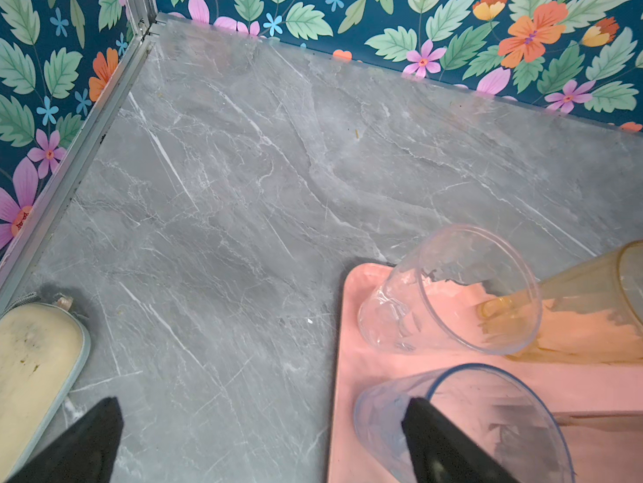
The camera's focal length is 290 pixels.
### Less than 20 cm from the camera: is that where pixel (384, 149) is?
nope

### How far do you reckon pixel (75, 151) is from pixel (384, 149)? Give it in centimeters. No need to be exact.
about 42 cm

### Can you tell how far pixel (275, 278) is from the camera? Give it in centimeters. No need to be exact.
about 32 cm

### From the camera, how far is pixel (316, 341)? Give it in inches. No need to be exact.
about 12 in

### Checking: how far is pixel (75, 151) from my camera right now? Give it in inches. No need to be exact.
about 13 in

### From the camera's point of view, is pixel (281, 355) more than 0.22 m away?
yep

